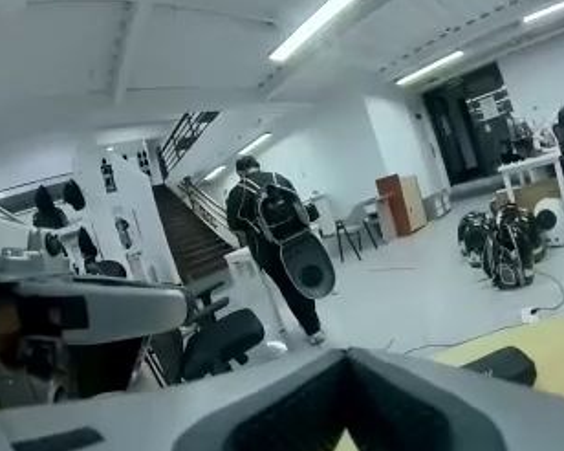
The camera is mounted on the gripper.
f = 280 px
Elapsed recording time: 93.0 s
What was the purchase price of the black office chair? The photo does not show the chair's purchase price, so it cannot be determined.
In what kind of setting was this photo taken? An indoor workshop or office space
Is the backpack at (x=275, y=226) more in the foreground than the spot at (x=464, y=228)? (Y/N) Y.
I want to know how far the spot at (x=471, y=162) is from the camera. 4.21 metres.
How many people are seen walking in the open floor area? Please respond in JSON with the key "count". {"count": 1}
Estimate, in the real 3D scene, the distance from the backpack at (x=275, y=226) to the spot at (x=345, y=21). 2.37 metres.
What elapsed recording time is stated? 93.0 s
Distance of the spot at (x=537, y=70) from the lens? 2.91 metres.
